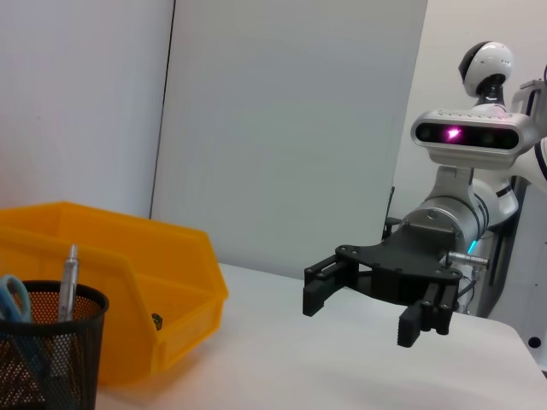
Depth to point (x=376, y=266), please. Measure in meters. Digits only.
0.385
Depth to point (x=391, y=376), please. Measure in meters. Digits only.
0.549
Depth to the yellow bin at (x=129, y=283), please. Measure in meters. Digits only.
0.418
